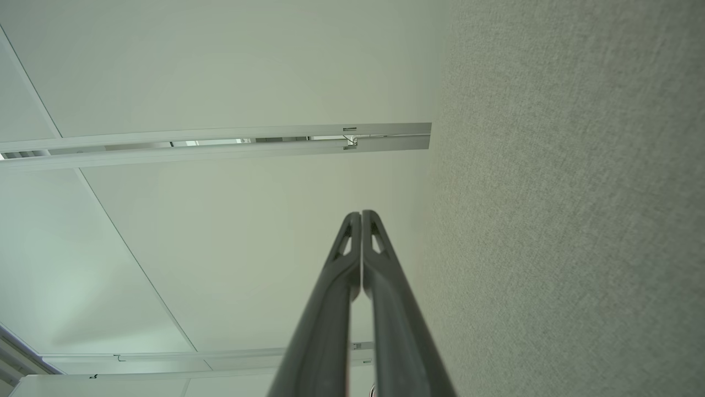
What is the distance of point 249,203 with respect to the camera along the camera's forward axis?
812mm

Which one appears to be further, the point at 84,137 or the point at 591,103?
the point at 84,137

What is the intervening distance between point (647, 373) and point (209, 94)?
0.809m

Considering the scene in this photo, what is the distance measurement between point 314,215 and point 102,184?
0.609 m

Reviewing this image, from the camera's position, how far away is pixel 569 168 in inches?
6.12

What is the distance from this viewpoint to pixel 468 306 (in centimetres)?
28.6

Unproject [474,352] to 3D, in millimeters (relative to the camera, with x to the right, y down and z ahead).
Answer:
(126, 160, 273)

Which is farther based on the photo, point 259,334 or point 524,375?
point 259,334

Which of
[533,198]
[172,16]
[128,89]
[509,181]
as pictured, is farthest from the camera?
[128,89]

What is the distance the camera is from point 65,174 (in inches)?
28.16

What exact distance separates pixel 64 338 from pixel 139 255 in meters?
0.701

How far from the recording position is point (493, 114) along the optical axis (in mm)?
229

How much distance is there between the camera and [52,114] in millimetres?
674

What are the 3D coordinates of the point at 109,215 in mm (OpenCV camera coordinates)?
(-735, 57, 800)

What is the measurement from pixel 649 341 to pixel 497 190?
5.24 inches

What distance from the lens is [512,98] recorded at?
20.4 cm

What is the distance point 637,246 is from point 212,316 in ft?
4.146

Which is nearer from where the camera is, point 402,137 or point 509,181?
point 509,181

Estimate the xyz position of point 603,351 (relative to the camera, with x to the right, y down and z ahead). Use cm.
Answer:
(13.5, 8.3, 13.8)

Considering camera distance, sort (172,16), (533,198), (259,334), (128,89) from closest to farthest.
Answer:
(533,198)
(172,16)
(128,89)
(259,334)

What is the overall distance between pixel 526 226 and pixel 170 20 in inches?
30.30

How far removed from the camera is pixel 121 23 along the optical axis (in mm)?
574

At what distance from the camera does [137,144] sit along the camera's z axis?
27.50 inches
